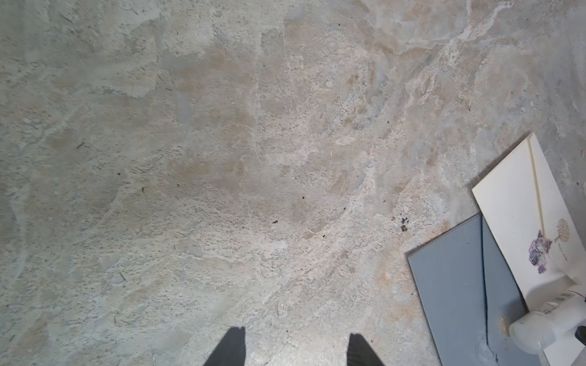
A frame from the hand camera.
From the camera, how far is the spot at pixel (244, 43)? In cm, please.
~19.6 centimetres

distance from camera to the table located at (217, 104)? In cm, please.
~18.7 centimetres

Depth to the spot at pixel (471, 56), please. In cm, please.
~26.2 centimetres

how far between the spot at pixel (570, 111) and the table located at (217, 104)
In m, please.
~0.392 metres

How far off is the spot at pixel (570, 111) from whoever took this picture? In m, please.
~0.300 metres

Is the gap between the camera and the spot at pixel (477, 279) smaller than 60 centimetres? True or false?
True

